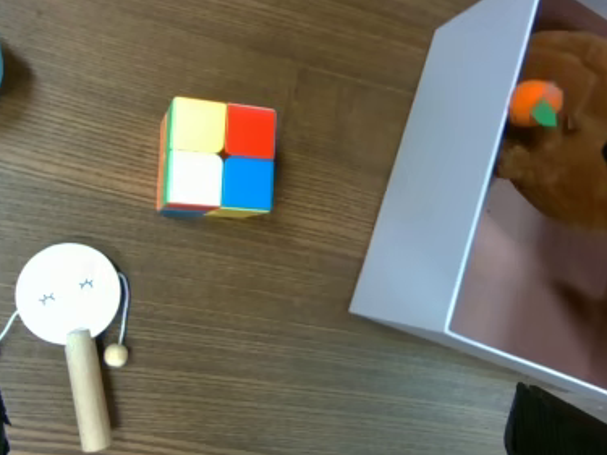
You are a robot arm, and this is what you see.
With the camera looking straight north, which compass direction, east or west, leads from the colour cube at pixel [216, 135] toward the wooden rattle drum? west
If the image were wrongly displayed as its mirror image, which way would one look from the wooden rattle drum to find the colour cube at pixel [216, 135], right or left? left
A graduated filter darkens the photo progressively toward its top edge. Which of the colour cube at pixel [216, 135] or the wooden rattle drum gets darkened more? the colour cube
